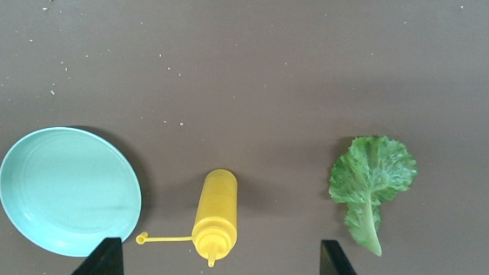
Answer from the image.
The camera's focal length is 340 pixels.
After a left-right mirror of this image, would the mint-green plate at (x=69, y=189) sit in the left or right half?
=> Right
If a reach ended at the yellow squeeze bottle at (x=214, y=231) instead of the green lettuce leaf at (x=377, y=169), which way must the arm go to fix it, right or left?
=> Right
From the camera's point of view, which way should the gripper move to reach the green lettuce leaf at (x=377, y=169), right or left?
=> Right
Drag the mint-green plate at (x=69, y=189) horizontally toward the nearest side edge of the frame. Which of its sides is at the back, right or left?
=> Right
